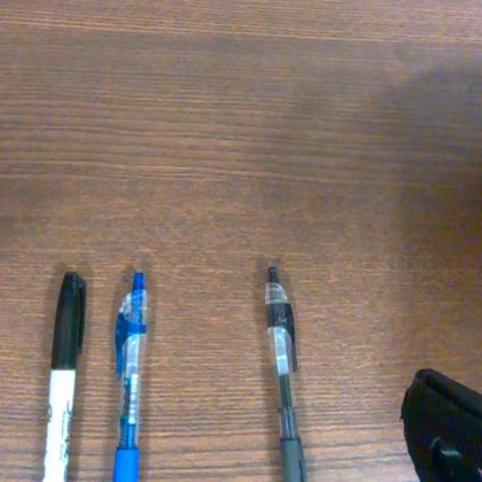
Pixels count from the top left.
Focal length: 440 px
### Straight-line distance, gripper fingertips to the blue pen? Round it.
Close to 14cm.

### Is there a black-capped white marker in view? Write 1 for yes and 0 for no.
1

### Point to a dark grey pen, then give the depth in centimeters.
[281, 362], 23cm

